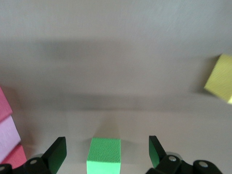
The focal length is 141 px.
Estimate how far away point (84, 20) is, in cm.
21.4
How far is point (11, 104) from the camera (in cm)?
27.1
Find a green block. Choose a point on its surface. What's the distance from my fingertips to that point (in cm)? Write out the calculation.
Where the fingertips would meet: pixel (107, 138), depth ≈ 16.4 cm
Green block: pixel (104, 154), depth ≈ 25.7 cm
Forward = object depth - fingertip depth = 25.7 - 16.4 = 9.3 cm
Right of the fingertips ≈ -1.3 cm
Down from the fingertips ≈ 6.3 cm
Straight-line distance = √(forward² + right² + down²) = √(9.3² + (-1.3)² + 6.3²) = 11.3 cm
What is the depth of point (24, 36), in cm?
22.4
